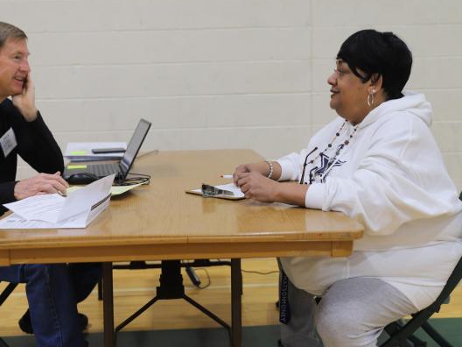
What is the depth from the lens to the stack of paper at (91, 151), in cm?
437.6
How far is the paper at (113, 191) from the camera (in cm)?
348.3
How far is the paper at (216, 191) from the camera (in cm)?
349.2
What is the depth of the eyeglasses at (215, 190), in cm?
345.4
